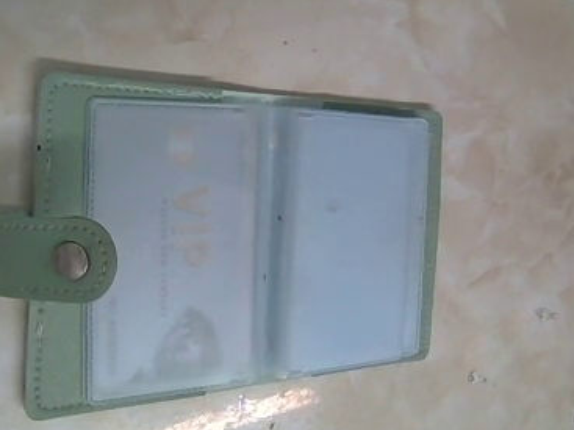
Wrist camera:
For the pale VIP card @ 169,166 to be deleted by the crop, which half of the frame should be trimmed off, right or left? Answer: left
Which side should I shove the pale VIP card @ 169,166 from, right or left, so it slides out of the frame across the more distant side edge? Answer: left
